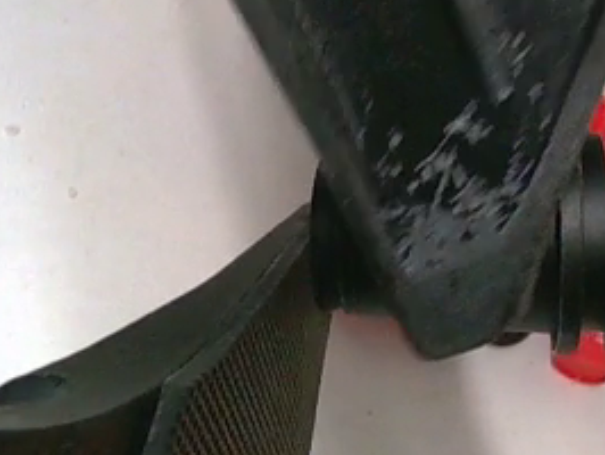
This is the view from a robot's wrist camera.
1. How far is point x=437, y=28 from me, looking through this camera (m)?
Close to 0.094 meters.
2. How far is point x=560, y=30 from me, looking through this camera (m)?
Close to 0.093 meters.
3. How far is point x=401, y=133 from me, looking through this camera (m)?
Close to 0.100 meters.
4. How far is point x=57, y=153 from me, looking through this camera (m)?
Close to 0.327 meters.
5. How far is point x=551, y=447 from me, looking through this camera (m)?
Close to 0.359 meters.
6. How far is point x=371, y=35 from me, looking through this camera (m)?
Close to 0.096 meters.
